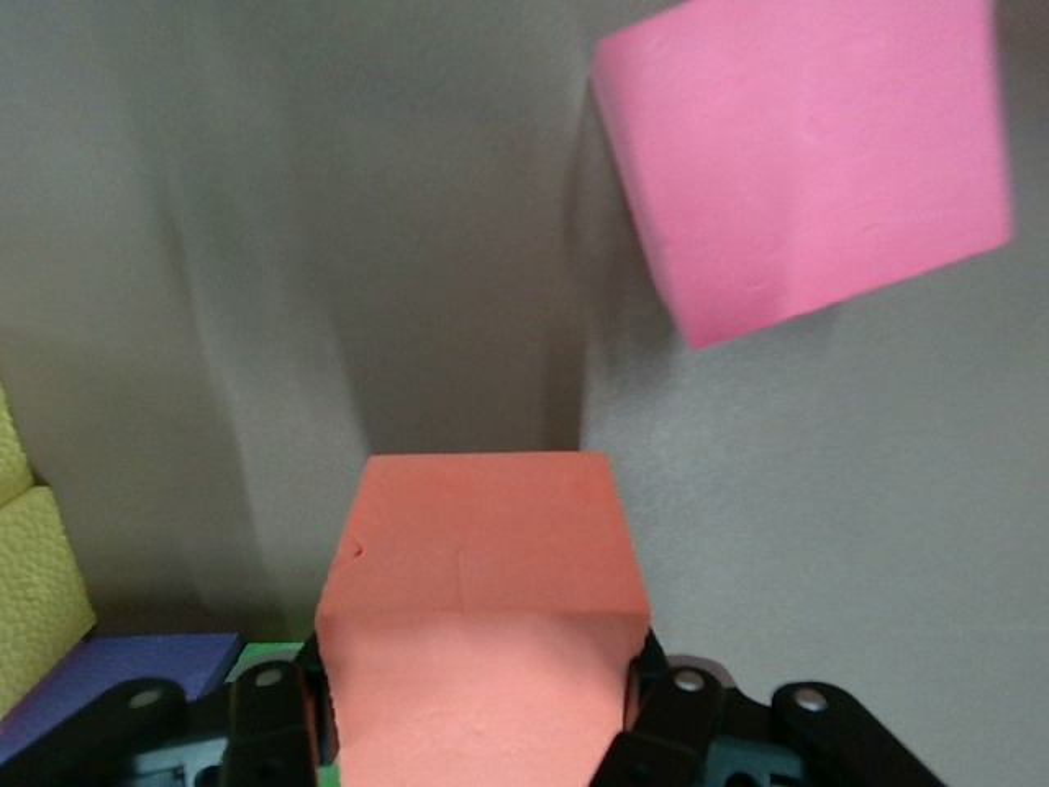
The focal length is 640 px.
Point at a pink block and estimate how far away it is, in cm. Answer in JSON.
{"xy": [810, 148], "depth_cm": 10.9}
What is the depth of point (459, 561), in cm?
12.5
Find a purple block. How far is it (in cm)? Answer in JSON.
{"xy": [194, 659], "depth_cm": 22.9}
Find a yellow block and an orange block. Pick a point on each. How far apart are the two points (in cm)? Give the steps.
Yellow block: pixel (45, 607), depth ≈ 21.8 cm
Orange block: pixel (482, 614), depth ≈ 11.3 cm
Difference in the image plane ≈ 16.3 cm
Depth difference = 21.8 − 11.3 = 10.5 cm
Total distance = √(difference in the image plane² + depth difference²) = √(16.3² + 10.5²) = 19.4 cm
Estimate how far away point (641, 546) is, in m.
0.213
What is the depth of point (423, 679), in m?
0.118
